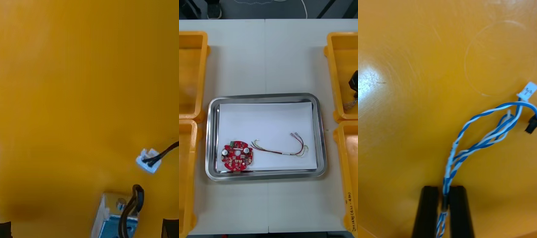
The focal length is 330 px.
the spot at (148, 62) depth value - 9.1 cm.
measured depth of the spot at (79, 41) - 8.8 cm.
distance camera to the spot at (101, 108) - 9.7 cm.
